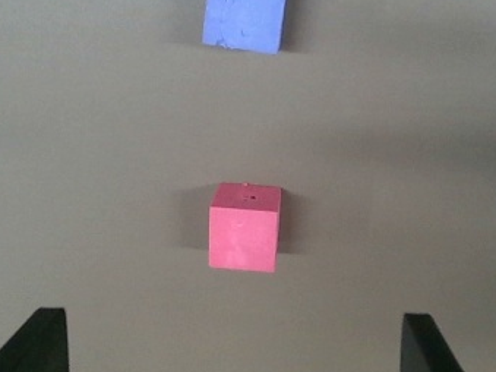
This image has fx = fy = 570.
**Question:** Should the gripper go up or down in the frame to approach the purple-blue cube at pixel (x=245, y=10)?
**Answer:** up

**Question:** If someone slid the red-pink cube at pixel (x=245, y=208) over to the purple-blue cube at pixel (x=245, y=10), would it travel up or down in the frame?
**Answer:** up

